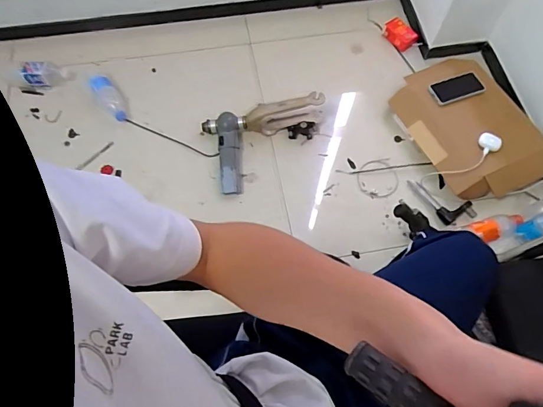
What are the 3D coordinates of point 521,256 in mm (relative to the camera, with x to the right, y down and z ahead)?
(414, 89, 691)

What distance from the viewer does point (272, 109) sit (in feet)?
3.950

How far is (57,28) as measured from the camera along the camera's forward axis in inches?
51.64

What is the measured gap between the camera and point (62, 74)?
1.275 m

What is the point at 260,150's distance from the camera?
1247mm

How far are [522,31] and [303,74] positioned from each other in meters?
0.714

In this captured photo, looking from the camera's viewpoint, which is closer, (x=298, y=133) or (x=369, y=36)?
(x=298, y=133)

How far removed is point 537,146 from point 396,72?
1.681ft

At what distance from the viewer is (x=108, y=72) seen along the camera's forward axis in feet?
4.497

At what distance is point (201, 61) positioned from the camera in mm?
1449

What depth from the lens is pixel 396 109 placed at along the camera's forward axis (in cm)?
130.3

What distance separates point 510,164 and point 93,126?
120.2 cm

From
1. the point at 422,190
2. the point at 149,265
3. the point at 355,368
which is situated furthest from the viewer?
the point at 422,190

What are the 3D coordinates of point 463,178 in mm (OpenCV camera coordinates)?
(532, -70, 1157)

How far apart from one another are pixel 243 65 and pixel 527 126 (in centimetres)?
91.4

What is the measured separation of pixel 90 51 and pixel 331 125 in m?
0.844

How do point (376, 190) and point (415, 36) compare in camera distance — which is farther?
point (415, 36)

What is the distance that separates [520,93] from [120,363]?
160.1cm

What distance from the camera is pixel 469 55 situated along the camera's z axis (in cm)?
142.5

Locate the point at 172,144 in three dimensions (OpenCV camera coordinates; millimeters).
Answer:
(-297, -178, 1253)

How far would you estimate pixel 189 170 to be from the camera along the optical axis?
4.080 feet

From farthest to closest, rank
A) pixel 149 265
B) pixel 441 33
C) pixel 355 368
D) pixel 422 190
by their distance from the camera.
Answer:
pixel 441 33 → pixel 422 190 → pixel 149 265 → pixel 355 368

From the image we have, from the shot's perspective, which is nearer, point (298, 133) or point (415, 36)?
point (298, 133)
